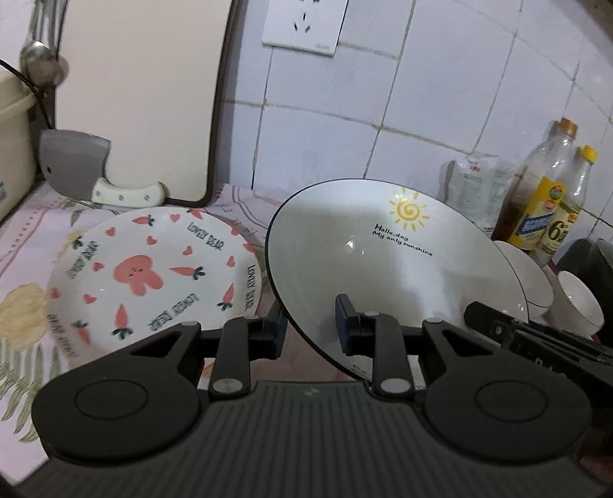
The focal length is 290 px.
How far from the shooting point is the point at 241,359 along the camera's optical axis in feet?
0.241

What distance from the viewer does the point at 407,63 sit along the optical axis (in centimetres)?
29.1

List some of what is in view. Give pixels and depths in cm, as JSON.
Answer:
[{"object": "sun plate", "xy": [382, 261], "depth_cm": 22.6}, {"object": "bear plate", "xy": [153, 272], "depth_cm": 24.7}]

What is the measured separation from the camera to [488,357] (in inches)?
2.52

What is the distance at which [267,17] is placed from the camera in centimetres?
25.4

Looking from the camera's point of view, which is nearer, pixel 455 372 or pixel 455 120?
pixel 455 372

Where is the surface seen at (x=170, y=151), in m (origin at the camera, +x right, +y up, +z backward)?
(-0.170, 0.106, -0.309)

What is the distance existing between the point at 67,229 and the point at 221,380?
0.346 metres

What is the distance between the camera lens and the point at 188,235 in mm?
286

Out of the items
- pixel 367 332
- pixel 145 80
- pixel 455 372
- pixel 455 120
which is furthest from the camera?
pixel 455 120

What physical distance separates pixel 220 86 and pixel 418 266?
27.9 centimetres

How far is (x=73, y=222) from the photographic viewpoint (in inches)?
10.66

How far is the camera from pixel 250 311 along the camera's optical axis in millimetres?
212

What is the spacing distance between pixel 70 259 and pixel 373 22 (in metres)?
0.416

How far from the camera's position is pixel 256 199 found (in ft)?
1.244

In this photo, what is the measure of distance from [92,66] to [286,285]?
37.6cm

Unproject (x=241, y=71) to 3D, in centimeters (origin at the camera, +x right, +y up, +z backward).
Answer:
(-8.3, 20.4, -30.2)

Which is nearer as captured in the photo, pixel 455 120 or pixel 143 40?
pixel 143 40
